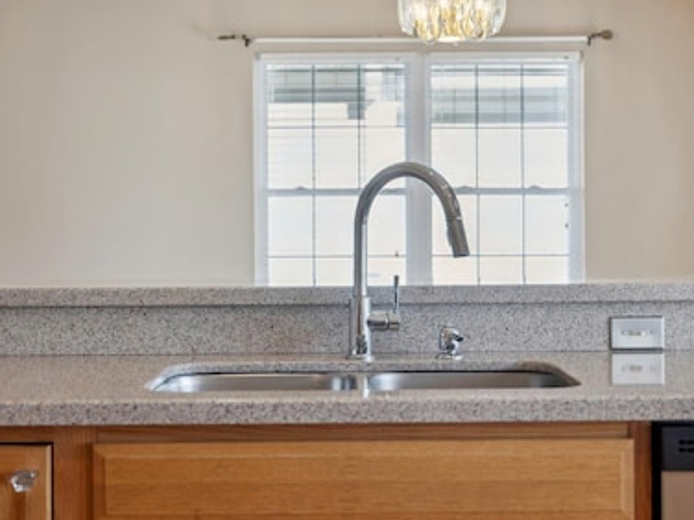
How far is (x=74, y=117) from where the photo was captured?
557 centimetres

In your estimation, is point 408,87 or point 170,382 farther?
point 408,87

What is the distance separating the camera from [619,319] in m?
1.94

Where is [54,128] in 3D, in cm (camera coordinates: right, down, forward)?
(-165, -74, 557)

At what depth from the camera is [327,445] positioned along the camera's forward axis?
1421 mm

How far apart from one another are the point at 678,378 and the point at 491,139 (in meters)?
4.18

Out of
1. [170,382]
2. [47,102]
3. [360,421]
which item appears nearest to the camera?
[360,421]

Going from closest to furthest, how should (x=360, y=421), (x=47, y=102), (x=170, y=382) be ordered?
(x=360, y=421) < (x=170, y=382) < (x=47, y=102)

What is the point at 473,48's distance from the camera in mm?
5573

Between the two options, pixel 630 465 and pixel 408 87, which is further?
pixel 408 87

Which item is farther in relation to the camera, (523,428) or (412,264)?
(412,264)

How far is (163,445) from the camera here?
1.42 m

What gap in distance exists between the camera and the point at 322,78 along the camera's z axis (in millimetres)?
5645

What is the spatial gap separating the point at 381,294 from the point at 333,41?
387cm

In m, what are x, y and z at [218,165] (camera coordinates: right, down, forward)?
(-0.73, -0.54, 5.61)

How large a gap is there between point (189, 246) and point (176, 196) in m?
0.29

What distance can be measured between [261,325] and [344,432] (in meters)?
0.57

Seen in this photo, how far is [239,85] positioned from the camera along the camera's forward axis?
560cm

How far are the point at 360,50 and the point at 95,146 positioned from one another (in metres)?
1.60

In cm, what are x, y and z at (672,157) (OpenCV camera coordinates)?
(187, -59, 561)

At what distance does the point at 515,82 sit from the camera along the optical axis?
221 inches

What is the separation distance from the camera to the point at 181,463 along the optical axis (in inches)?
55.9

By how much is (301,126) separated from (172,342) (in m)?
3.81
